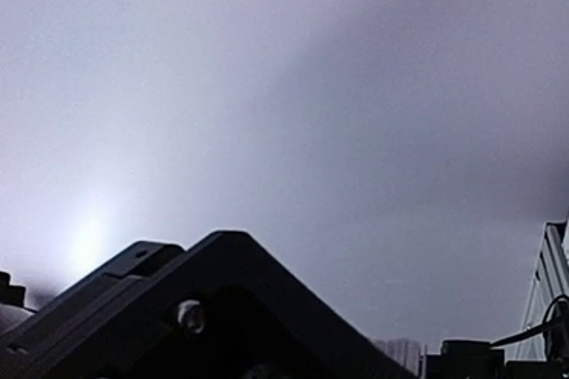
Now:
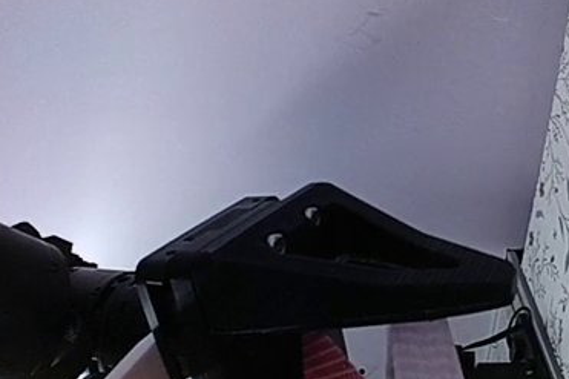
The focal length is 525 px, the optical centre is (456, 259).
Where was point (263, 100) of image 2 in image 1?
[267, 52]
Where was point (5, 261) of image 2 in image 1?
moved
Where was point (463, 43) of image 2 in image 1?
out of view
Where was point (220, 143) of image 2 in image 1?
[221, 102]
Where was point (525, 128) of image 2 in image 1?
out of view
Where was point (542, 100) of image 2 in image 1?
out of view
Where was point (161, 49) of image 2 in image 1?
out of view
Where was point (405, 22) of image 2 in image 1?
out of view
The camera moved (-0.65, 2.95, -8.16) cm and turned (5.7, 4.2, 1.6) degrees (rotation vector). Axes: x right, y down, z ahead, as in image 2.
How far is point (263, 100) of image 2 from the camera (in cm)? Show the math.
Same point in image 1: (267, 52)
Lens distortion: too large to triangulate
Depth by eye ≈ 57.0 cm
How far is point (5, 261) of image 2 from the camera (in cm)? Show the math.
Same point in image 1: it moved, so can't triangulate
Depth by eye ≈ 12.8 cm
